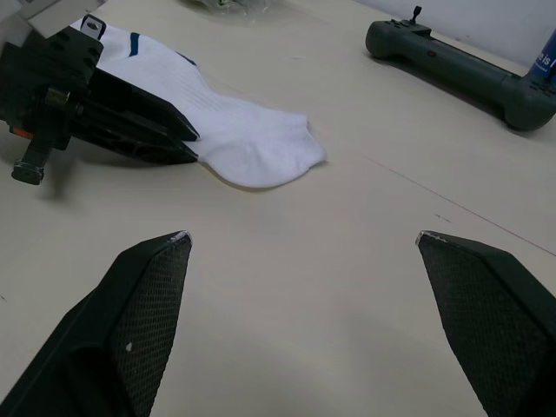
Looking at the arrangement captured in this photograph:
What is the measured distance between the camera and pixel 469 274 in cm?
7.6

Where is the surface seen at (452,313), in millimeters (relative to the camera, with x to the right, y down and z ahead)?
(44, 26, 84)

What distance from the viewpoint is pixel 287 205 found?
0.215 m

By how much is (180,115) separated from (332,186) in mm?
113

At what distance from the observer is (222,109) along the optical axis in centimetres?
27.4

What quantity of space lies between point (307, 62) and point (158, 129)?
0.768ft

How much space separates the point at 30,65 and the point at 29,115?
0.024 metres

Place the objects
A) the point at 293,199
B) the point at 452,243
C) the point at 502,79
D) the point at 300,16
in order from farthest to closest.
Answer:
the point at 300,16
the point at 502,79
the point at 293,199
the point at 452,243

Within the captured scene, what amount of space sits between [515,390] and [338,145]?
0.740 feet

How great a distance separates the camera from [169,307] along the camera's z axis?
85mm

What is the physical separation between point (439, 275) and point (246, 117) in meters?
0.212

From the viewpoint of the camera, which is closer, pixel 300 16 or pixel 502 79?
pixel 502 79

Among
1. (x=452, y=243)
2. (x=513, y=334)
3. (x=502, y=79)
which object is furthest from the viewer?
(x=502, y=79)

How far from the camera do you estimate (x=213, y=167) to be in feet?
0.733

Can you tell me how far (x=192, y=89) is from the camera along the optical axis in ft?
0.934

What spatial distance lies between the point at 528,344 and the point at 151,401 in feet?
0.246

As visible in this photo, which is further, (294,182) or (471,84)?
(471,84)

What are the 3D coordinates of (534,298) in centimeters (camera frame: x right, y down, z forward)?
(4.8, 1.7, 6.2)

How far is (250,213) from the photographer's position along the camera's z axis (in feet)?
0.671

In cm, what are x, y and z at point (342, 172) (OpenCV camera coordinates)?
(4.8, -2.6, 24.9)

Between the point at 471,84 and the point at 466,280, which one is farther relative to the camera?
the point at 471,84

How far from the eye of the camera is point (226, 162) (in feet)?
0.754

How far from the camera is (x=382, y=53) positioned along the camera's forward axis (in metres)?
0.410
